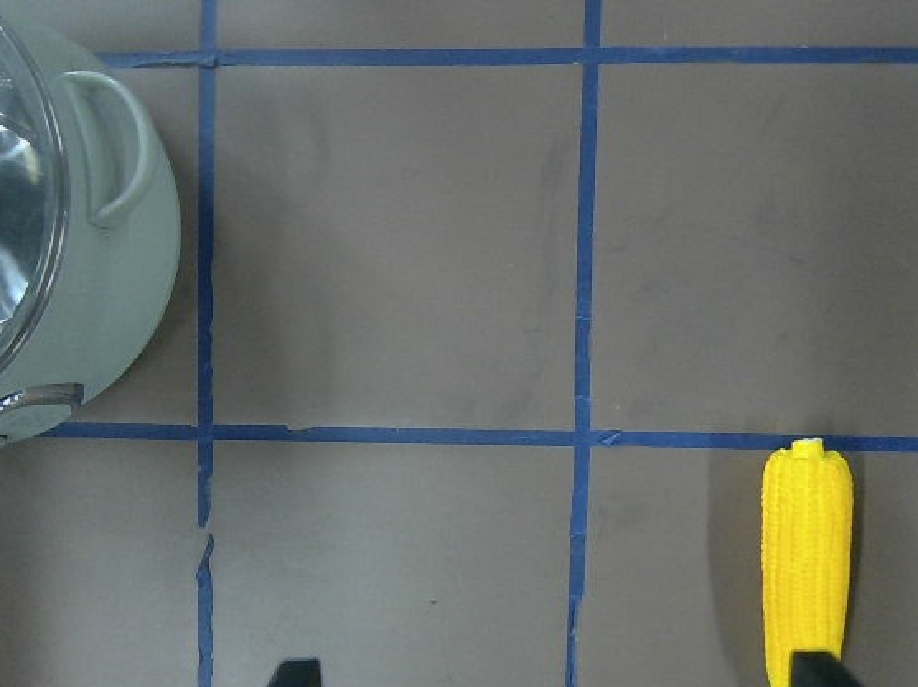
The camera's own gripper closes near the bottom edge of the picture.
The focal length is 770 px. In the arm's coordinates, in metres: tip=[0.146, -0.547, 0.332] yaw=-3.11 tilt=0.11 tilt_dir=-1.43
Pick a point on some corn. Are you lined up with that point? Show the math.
Corn: pixel (808, 485)
Going straight down, the gripper lands at: (525, 492)
Gap right in the picture ≈ 0.162 m
Gap up in the picture ≈ 0.007 m
Picture right, in the arm's axes = (cos(yaw), sin(yaw)) = (cos(-3.11), sin(-3.11)) = (-1.000, -0.032)
Picture up, in the arm's axes = (-sin(yaw), cos(yaw)) = (0.032, -1.000)
Move = gap right × picture right + gap up × picture up = 0.162 × (-1.000, -0.032) + 0.007 × (0.032, -1.000) = (-0.162, -0.012) m
Goal = tip + move = (0.146, -0.547) + (-0.162, -0.012) = (-0.016, -0.559) m
Length of the move = √((-0.162)² + (-0.012)²) = 0.162 m
Lined up (within 0.02 m)? 0.162 ≥ 0.02, so no
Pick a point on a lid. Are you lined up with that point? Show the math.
Lid: pixel (14, 152)
Going straight down, the gripper lands at: (525, 492)
Gap right in the picture ≈ -0.284 m
Gap up in the picture ≈ 0.204 m
Picture right, in the arm's axes = (cos(yaw), sin(yaw)) = (cos(-3.11), sin(-3.11)) = (-1.000, -0.032)
Picture up, in the arm's axes = (-sin(yaw), cos(yaw)) = (0.032, -1.000)
Move = gap right × picture right + gap up × picture up = -0.284 × (-1.000, -0.032) + 0.204 × (0.032, -1.000) = (0.291, -0.195) m
Goal = tip + move = (0.146, -0.547) + (0.291, -0.195) = (0.437, -0.742) m
Length of the move = √(0.291² + (-0.195)²) = 0.350 m
Lined up (within 0.02 m)? 0.350 ≥ 0.02, so no
